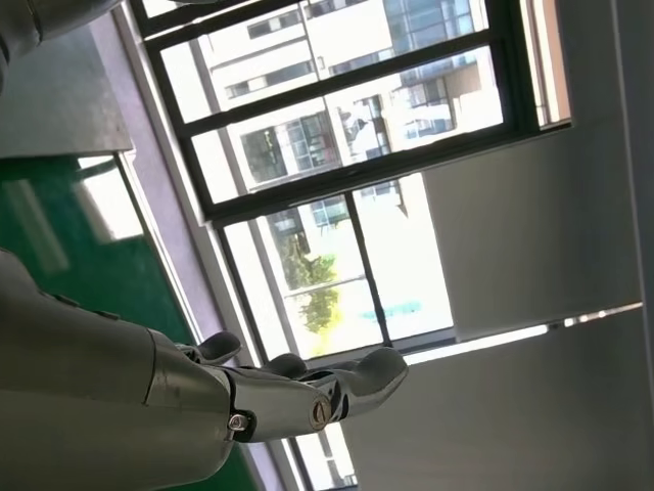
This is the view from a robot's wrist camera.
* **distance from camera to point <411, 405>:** 195.8 centimeters
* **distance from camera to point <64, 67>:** 47.7 centimeters
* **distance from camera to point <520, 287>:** 179.0 centimeters
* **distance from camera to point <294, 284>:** 195.4 centimeters
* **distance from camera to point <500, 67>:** 165.7 centimeters
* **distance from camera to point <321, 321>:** 198.8 centimeters
